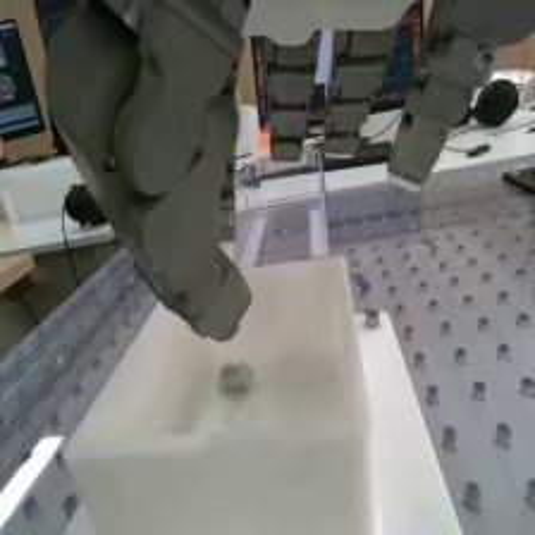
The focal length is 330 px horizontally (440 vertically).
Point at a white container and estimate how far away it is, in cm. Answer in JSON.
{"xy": [240, 478], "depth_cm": 10.8}
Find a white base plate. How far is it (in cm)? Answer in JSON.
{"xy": [402, 419], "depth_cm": 16.3}
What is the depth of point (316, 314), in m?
0.198
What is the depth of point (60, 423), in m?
0.217
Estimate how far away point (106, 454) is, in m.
0.110
